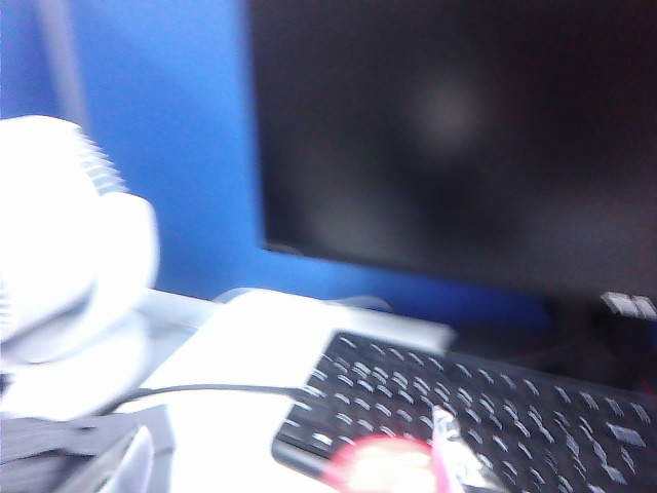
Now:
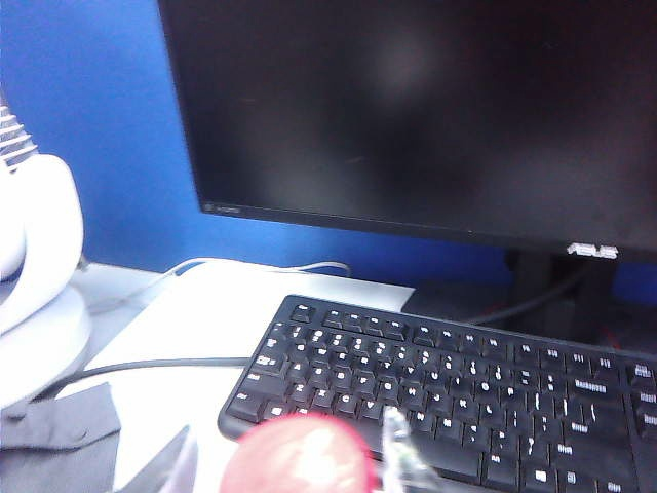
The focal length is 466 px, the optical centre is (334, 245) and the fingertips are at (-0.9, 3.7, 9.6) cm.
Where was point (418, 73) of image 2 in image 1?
[465, 129]
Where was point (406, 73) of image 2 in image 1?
[453, 129]
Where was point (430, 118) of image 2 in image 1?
[475, 171]
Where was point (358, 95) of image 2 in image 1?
[408, 147]
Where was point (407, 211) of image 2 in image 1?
[450, 255]
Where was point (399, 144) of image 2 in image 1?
[444, 193]
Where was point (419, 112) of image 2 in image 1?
[464, 164]
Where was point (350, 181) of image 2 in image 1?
[397, 225]
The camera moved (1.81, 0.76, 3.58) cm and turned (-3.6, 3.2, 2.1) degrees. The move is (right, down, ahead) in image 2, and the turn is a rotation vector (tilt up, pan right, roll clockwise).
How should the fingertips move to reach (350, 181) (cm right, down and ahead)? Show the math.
In image 1: (397, 225)
Lens distortion: small
Corrected for the turn = (397, 225) rotated by (3.6, -3.2, -2.1) degrees = (370, 194)
Disparity in x = 370 − 350 = 20 px
Pixels from centre = 370 − 334 = 36 px
Depth = (focal length × move right − pixels from centre × move ahead) ÷ disparity = (466 × 1.81 − 36 × 3.58) ÷ 20 = (843.46 − 128.88) ÷ 20 = 714.58 ÷ 20 = 35.7 cm
Right of the camera = (x − centre x) × depth ÷ focal length = (350 − 334) × 35.7 ÷ 466 = 1.2 cm
Down from the camera = (y − centre y) × depth ÷ focal length = (181 − 245) × 35.7 ÷ 466 = -4.9 cm
Offset = (right, down, depth) − fingertips = (1.2, -4.9, 35.7) − (-0.9, 3.7, 9.6) = (2.1, -8.6, 26.1) cm
Between the fingers? no
